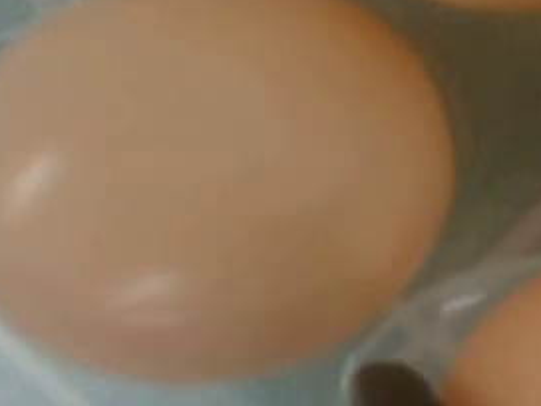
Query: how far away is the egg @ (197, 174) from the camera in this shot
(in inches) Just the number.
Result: 4.2
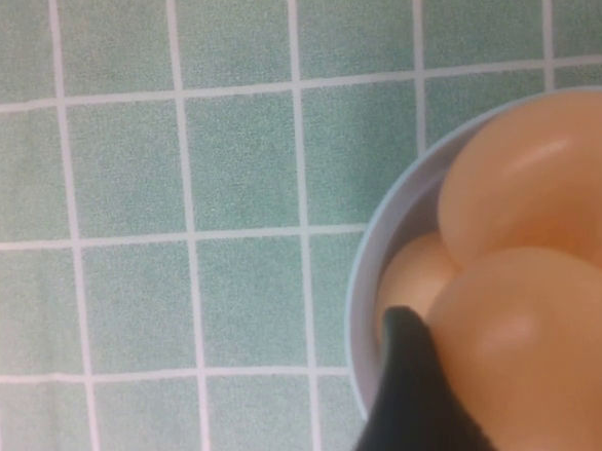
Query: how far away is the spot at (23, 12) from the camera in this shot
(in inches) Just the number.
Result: 8.5
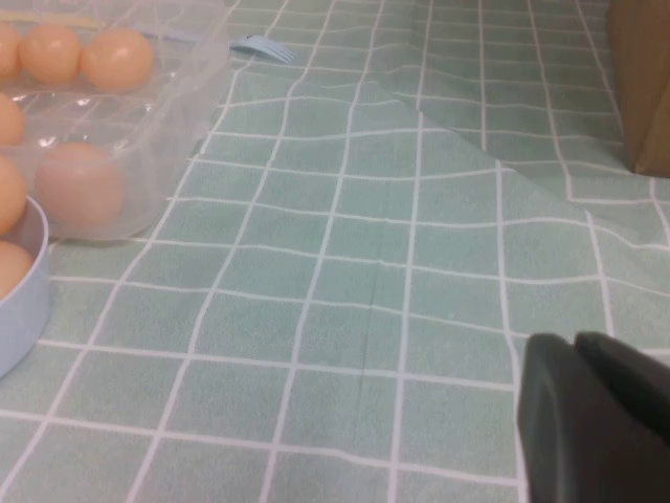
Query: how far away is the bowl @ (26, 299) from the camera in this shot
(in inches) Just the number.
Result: 10.6
